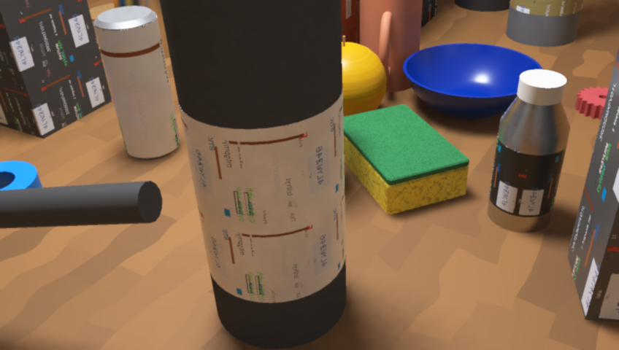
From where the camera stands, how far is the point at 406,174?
460 mm

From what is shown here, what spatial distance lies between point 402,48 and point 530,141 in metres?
0.262

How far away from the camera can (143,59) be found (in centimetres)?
51.1

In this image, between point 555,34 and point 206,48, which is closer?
point 206,48

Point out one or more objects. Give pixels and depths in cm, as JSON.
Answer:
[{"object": "bowl", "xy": [468, 78], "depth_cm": 66.0}, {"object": "gear", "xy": [591, 101], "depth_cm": 59.2}]

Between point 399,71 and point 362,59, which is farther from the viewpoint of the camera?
point 399,71

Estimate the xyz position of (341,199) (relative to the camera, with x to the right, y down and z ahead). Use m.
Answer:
(0.019, 0.014, 0.343)

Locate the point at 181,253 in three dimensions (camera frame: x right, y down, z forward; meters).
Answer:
(-0.097, 0.059, 0.449)

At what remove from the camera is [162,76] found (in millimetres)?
533

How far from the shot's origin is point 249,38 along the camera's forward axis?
0.848ft

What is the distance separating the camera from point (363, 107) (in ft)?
1.881

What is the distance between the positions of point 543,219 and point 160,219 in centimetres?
30.0

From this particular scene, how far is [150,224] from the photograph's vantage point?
481mm

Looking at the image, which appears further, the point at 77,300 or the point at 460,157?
the point at 460,157

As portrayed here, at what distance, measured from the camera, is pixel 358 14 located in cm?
69.3

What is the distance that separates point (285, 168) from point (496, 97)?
12.59 inches

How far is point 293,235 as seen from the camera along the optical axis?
1.053 feet
